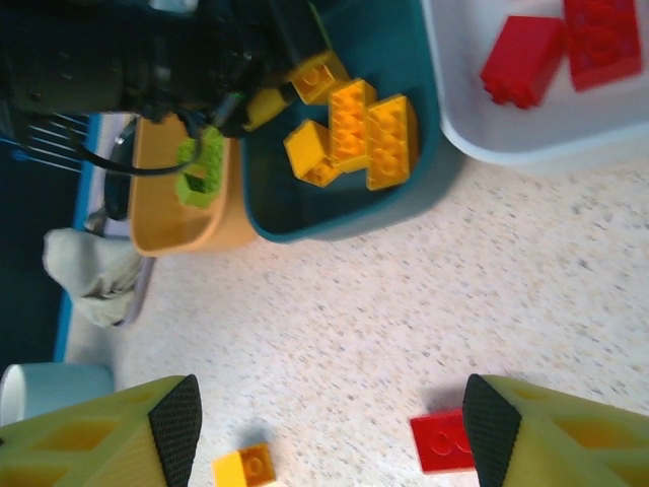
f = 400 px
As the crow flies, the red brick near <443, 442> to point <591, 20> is 25.1 cm.
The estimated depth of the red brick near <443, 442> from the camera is 23.1 cm.
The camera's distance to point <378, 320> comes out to 29.6 cm.
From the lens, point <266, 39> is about 22.9 cm away.
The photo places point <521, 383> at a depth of 8.3 cm.
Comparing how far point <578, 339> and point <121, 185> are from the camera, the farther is point <121, 185>.
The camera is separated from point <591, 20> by 21.5 cm.
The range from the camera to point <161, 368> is 46.1 cm.
